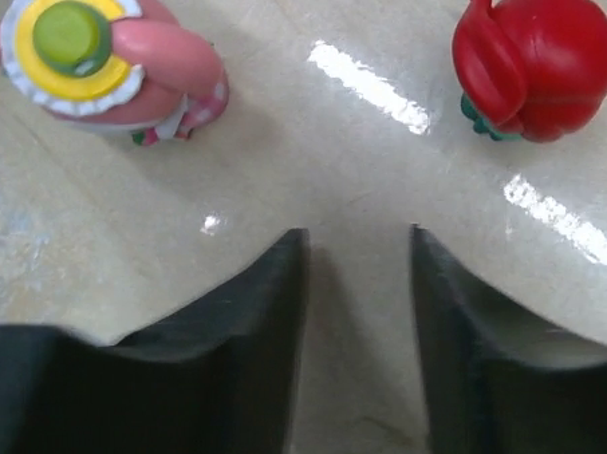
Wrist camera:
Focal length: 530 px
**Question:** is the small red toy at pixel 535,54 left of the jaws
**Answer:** No

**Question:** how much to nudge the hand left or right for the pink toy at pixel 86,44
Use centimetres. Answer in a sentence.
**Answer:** Lining my fingers up with the pink toy at pixel 86,44 takes a sideways move of 5.8 centimetres left.

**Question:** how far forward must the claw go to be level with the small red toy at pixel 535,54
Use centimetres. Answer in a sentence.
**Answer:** Along the gripper's pointing direction, the small red toy at pixel 535,54 lies ahead of the fingertips by 0.6 centimetres.

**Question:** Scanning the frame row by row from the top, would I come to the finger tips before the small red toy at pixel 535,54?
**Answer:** No.

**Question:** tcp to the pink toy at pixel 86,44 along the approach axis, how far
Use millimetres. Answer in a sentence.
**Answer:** Depth-wise, along the approach, the pink toy at pixel 86,44 lies in front of the fingers by 13 millimetres.

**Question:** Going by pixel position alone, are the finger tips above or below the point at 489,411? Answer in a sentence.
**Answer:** In the camera image, the finger tips are above the point at 489,411.

